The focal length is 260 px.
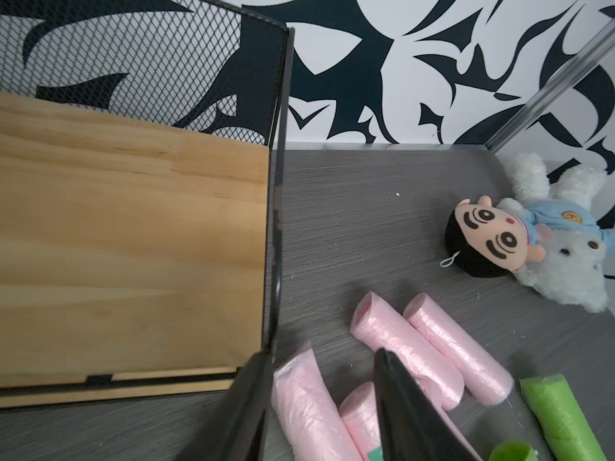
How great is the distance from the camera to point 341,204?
43.1cm

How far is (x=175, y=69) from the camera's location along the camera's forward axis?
0.333 m

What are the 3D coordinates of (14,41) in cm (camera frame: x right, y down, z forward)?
(-29.6, -18.0, 27.0)

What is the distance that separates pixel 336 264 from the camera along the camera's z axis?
1.227 feet

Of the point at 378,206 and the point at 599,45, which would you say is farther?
the point at 599,45

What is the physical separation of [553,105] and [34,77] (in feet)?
3.158

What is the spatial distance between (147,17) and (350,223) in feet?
1.145

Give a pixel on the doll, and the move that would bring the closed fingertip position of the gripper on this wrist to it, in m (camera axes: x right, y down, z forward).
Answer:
[491,236], offset (0.268, -0.040, 0.274)

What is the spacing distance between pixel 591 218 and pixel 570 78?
323mm

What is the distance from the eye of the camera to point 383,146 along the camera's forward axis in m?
0.565

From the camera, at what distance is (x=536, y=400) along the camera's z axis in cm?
33.7

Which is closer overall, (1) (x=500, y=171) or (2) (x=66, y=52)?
(2) (x=66, y=52)

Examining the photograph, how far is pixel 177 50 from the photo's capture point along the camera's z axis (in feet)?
1.040

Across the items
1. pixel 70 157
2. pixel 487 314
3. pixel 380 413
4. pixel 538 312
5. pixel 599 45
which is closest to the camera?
pixel 380 413

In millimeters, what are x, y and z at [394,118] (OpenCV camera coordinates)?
(184, -220, 525)

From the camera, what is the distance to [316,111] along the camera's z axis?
17.73 inches

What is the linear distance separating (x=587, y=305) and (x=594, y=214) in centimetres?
26.7

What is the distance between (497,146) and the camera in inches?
27.42
